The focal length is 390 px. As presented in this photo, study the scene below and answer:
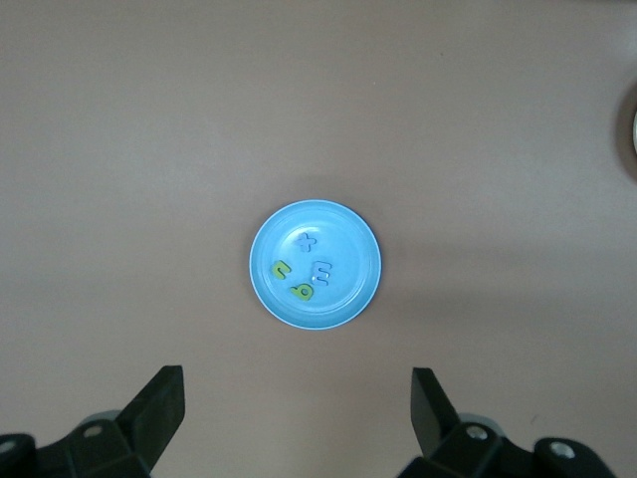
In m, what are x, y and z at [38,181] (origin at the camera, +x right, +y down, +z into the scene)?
(-0.446, -0.097, 0.601)

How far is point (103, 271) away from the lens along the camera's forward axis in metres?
0.616

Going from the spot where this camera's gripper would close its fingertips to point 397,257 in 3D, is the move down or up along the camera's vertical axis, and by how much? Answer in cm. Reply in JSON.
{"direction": "up", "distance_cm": 4.0}

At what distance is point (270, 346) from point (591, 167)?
1.893 feet

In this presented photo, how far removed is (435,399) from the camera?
124 mm

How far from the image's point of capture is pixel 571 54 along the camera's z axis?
57.5cm

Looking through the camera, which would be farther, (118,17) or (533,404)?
(533,404)

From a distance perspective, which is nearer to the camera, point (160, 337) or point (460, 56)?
point (460, 56)

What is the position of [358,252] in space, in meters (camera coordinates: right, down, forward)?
(0.058, 0.014, 0.602)

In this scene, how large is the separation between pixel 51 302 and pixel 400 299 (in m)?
0.565

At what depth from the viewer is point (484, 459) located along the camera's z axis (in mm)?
94

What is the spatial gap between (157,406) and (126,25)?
25.08 inches

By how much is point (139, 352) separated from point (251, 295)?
20.9cm

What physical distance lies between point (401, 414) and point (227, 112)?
55.9 cm

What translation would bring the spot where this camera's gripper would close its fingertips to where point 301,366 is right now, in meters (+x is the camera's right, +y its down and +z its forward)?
(-0.023, 0.139, 0.464)

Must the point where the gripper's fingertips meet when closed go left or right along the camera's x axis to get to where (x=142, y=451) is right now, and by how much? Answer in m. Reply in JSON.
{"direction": "left", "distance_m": 0.046}

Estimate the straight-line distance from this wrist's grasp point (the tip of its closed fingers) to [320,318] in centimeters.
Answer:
44.4

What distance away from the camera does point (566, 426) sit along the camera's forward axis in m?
0.633

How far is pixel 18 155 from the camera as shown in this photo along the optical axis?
1.960ft

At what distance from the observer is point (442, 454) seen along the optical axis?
93 mm

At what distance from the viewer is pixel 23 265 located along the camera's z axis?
615 mm

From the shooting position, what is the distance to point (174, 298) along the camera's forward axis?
0.619 metres

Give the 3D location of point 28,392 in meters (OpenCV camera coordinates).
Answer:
(-0.489, 0.249, 0.638)

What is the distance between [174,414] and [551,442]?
12.4 centimetres

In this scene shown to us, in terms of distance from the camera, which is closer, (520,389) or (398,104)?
(398,104)
